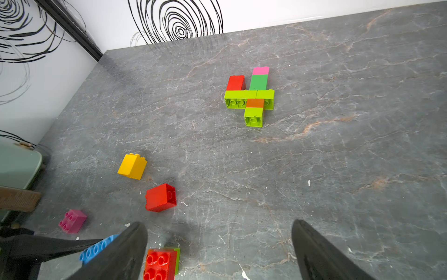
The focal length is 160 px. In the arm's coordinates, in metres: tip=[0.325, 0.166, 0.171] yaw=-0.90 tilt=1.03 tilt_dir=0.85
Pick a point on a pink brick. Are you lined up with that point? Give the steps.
Pink brick: at (72, 221)
Going straight down, the gripper lands at: (251, 235)
Offset right in the image: about -0.340 m
Offset up in the image: about 0.020 m
Image right, in the arm's axes = (cos(yaw), sin(yaw)) = (cos(-0.90), sin(-0.90)) = (0.622, -0.783)
Image up, in the arm's axes = (-sin(yaw), cos(yaw)) = (0.783, 0.622)
Move = offset right * image right + offset up * image up = -0.340 * (0.622, -0.783) + 0.020 * (0.783, 0.622) = (-0.196, 0.279) m
Goal = tip + move = (0.325, 0.166) + (-0.196, 0.279) = (0.129, 0.445) m
Distance to move = sqrt((-0.196)^2 + 0.279^2) = 0.341 m
Lined up (within 0.02 m)? 0.341 >= 0.02, so no
